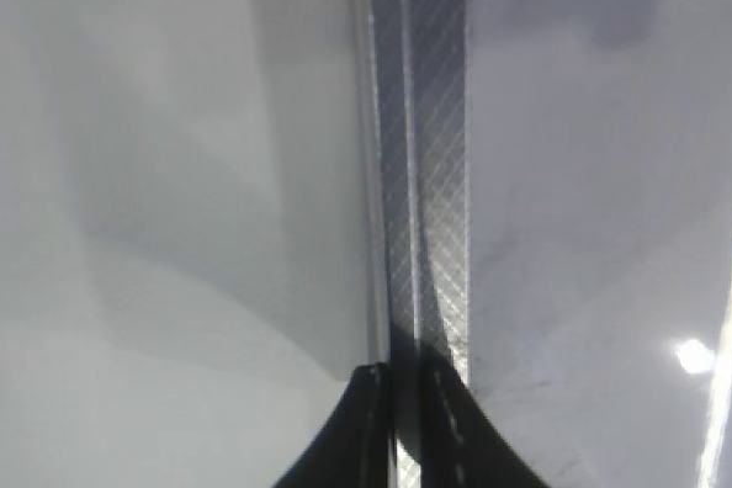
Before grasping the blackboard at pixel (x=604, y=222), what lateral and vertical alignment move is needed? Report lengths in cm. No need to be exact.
4 centimeters right, 4 centimeters up
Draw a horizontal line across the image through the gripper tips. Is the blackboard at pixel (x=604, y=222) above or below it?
above
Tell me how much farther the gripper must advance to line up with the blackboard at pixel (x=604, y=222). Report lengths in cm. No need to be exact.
1 centimeter
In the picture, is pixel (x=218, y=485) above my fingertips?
no
